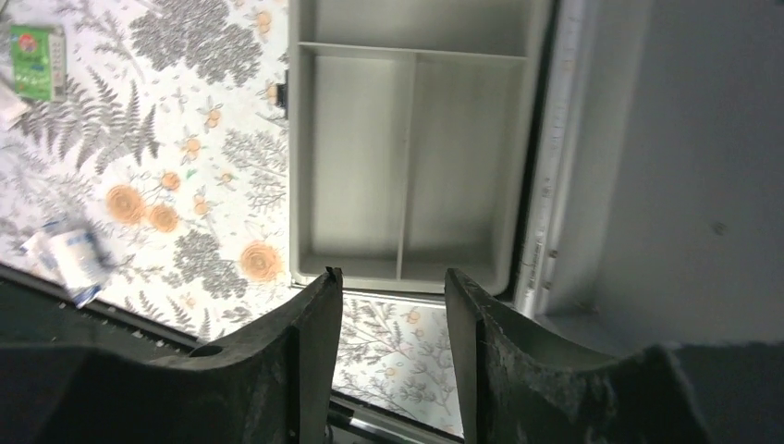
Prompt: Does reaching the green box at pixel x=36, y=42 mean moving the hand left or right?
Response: From the hand's current position, the green box at pixel x=36, y=42 is to the left.

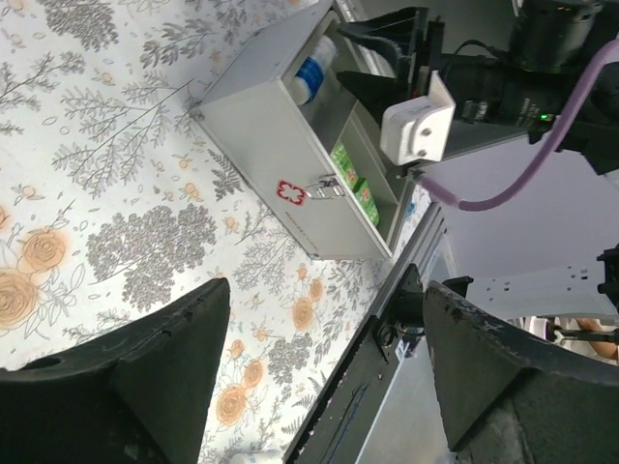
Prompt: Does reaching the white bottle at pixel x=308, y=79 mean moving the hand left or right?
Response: From the hand's current position, the white bottle at pixel x=308, y=79 is to the left.

